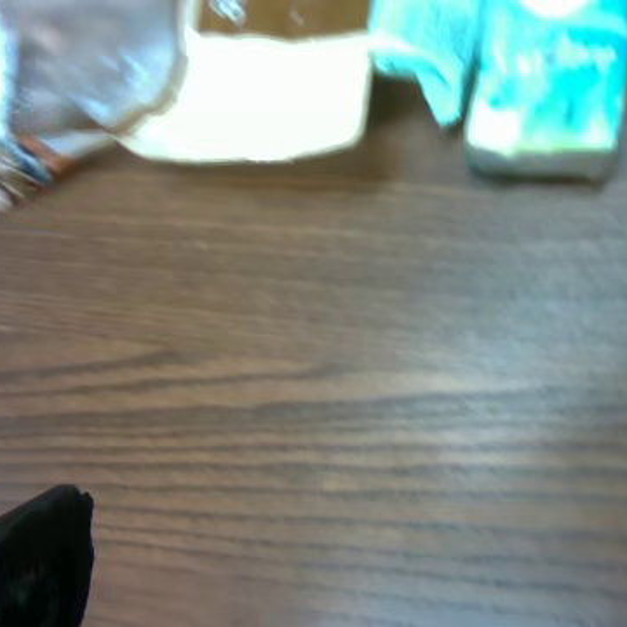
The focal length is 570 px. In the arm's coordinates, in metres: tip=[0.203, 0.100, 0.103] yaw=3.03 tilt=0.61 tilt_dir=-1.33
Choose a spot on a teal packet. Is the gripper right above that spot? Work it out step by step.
Teal packet: pixel (547, 105)
Going straight down, the gripper lands at: (465, 450)
Error right in the image ≈ 0.032 m
Error up in the image ≈ 0.115 m
Image right, in the arm's axes = (cos(yaw), sin(yaw)) = (cos(3.03), sin(3.03)) = (-0.994, 0.111)
Image up, in the arm's axes = (-sin(yaw), cos(yaw)) = (-0.111, -0.994)
Move = error right × image right + error up × image up = 0.032 × (-0.994, 0.111) + 0.115 × (-0.111, -0.994) = (-0.045, -0.111) m
New position = tip + move = (0.203, 0.100) + (-0.045, -0.111) = (0.158, -0.011) m
Distance to move = √((-0.045)² + (-0.111)²) = 0.120 m
Lined up (within 0.02 m)? 0.120 ≥ 0.02, so no
